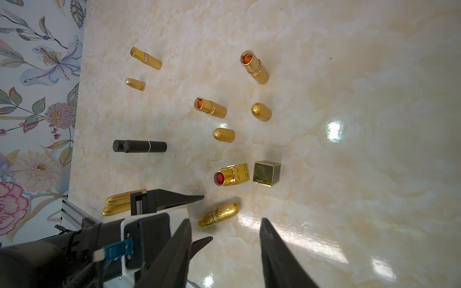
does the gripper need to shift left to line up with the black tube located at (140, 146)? yep
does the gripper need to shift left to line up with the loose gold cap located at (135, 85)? yep
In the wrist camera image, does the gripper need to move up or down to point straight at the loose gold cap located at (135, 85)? From the wrist cam's viewpoint, getting the tool on the loose gold cap located at (135, 85) means going up.
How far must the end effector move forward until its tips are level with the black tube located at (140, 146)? The gripper's remaining advance to be level with the black tube located at (140, 146) is 180 mm.
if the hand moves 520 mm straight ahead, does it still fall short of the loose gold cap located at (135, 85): nope
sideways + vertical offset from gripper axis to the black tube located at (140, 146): The sideways and vertical offset from the gripper's axis to the black tube located at (140, 146) is 149 mm to the left and 49 mm down.
